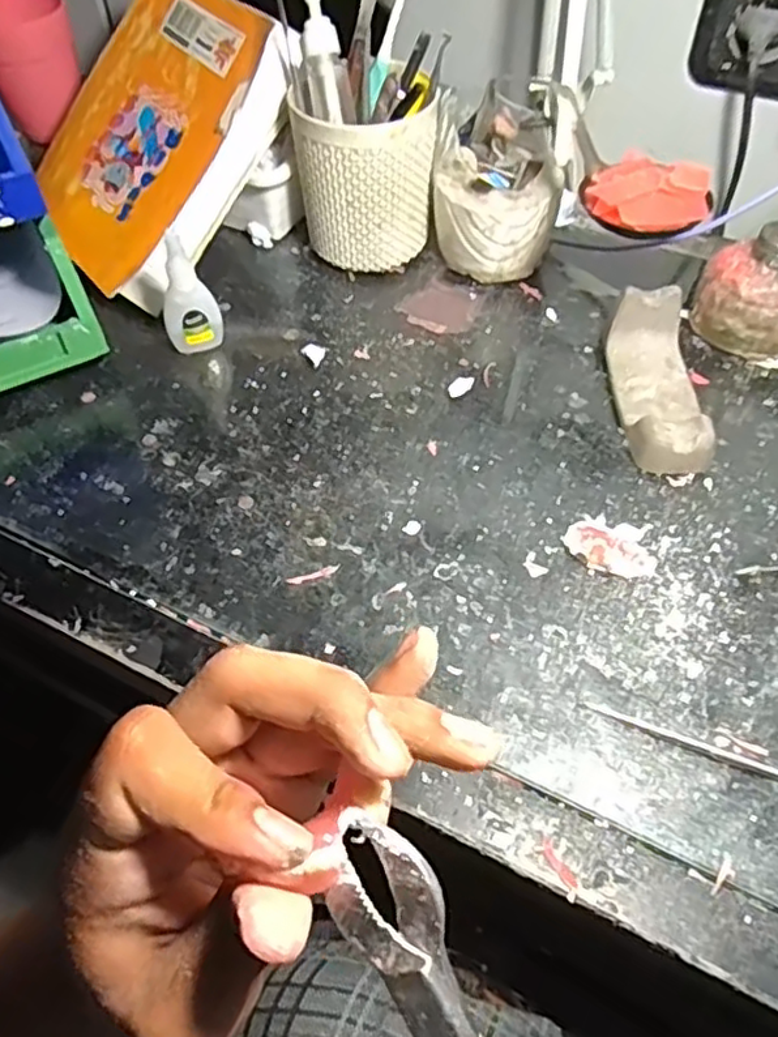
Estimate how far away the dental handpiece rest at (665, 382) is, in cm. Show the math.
Edge pixels: (631, 286), (677, 475)
Real size ~ 11.9 cm
Size in pixels = sqrt((677 - 631)**2 + (475 - 286)**2) = 195 px
Focal length ~ 750 px
Depth = focal length * real size / size in pixels = 750 * 11.9 / 195 = 45.8 cm
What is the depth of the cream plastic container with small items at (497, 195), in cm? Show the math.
Edge pixels: (495, 81), (495, 285)
Real size ~ 14.3 cm
Size in pixels = 285 - 81 = 204 px
Depth = focal length * real size / size in pixels = 750 * 14.3 / 204 = 52.6 cm
